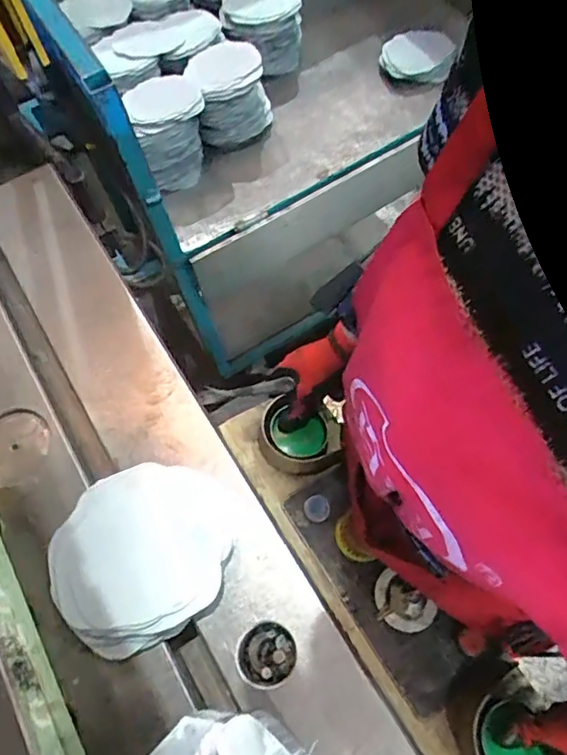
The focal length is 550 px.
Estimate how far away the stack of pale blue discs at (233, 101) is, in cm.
116.5
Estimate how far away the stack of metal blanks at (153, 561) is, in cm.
53.5
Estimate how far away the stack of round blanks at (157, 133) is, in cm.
115.8
